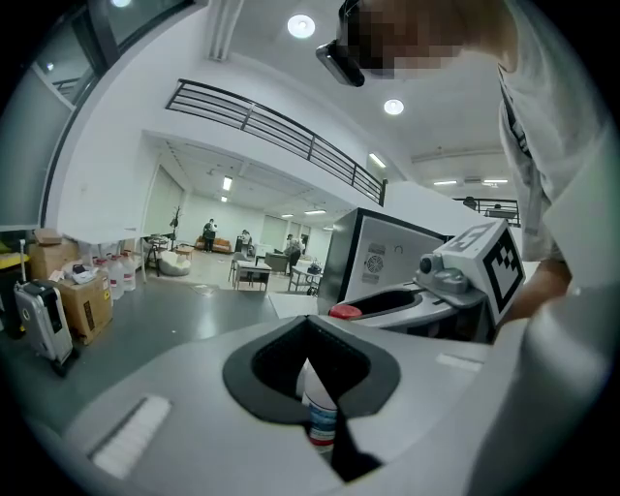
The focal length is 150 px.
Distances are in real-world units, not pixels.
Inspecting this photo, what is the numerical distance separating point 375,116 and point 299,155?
3.432 meters

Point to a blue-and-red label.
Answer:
(319,413)

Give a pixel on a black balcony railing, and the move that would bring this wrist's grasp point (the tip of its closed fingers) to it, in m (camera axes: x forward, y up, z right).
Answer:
(271, 126), offset (2.383, 2.477, -0.714)

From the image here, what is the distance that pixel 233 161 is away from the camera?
9.406 ft

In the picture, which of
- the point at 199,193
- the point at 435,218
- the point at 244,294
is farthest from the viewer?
the point at 199,193

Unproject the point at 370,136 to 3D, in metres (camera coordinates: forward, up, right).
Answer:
(3.943, 3.557, 2.128)

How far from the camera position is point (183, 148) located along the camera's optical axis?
7.616 ft

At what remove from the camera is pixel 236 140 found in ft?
6.856

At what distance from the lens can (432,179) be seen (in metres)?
5.675

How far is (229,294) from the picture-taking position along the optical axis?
7.576 feet

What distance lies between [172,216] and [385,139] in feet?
26.674

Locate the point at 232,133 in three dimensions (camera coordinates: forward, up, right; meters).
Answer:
(2.023, 1.930, -1.289)

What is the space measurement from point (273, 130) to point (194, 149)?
180.5cm

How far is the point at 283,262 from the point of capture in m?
5.528

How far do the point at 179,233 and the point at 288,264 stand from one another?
16.052 ft

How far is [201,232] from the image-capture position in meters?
5.689

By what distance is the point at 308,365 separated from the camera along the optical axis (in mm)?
339

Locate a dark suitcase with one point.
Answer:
(45, 321)

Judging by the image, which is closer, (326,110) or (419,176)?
(326,110)
